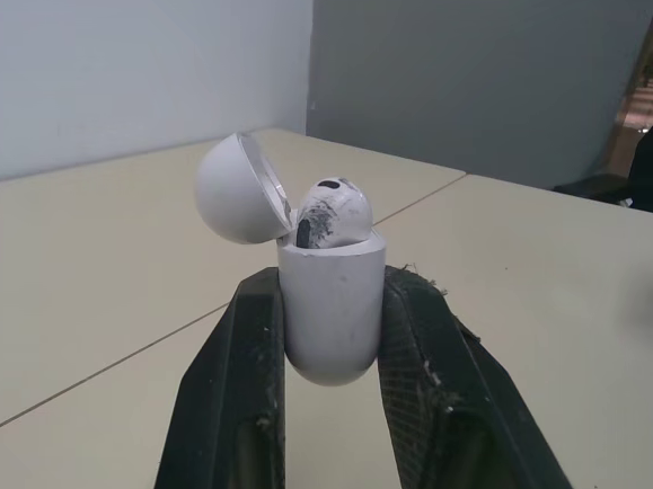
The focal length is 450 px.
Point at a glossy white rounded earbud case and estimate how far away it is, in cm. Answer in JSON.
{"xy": [331, 260], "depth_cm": 7.3}
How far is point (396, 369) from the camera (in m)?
0.073
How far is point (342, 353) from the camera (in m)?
0.077
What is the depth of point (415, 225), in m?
0.437
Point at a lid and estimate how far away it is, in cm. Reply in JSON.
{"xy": [243, 205], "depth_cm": 7.6}
